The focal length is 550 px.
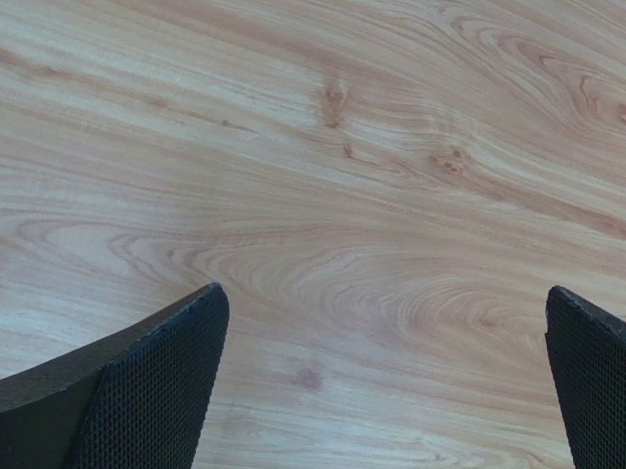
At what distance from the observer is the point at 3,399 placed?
8.1 cm

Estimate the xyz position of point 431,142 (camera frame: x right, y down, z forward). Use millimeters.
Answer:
(80, -62, 366)

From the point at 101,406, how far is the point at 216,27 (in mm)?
289

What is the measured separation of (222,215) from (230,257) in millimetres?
24

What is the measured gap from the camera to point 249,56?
1.116 feet

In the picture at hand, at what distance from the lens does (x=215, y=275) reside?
1.064 feet

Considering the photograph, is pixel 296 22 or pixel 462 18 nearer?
pixel 296 22

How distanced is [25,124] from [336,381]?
0.22 meters

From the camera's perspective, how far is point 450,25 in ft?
1.24

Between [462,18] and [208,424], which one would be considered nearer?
[208,424]

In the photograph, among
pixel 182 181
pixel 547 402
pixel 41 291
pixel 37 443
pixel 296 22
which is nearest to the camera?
pixel 37 443

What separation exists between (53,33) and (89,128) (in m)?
0.05

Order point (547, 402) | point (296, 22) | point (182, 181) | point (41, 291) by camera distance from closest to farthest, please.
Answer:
point (41, 291)
point (182, 181)
point (296, 22)
point (547, 402)

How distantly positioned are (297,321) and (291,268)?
32mm

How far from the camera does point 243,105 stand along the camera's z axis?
337 mm

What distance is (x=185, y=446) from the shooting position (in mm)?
124

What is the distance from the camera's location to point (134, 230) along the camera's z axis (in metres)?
0.32

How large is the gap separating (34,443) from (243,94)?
0.936ft

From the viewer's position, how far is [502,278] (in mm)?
371

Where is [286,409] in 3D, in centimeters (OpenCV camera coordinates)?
(-1.4, 10.2, 32.7)

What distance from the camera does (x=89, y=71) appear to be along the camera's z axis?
317mm

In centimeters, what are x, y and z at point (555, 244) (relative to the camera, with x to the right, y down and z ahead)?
(17.8, 0.8, 38.5)

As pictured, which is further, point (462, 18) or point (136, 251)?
point (462, 18)
